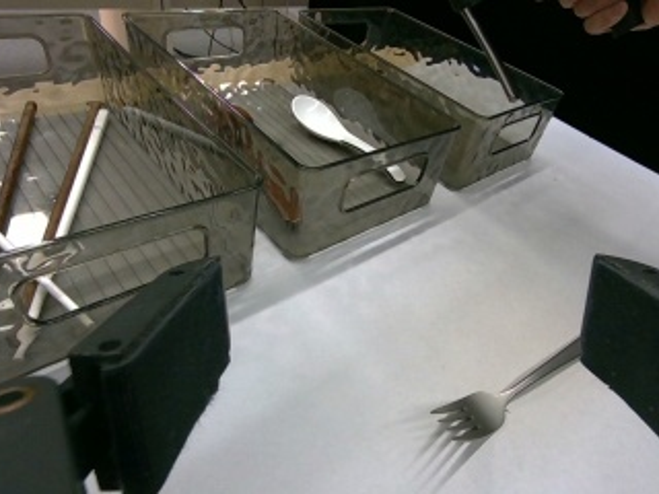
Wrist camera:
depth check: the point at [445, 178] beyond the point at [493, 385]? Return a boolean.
True
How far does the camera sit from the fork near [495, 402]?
25 centimetres.
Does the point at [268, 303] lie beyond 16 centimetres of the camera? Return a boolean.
True
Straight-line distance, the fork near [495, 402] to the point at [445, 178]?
22 centimetres.
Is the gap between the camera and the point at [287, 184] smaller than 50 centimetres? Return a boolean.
True
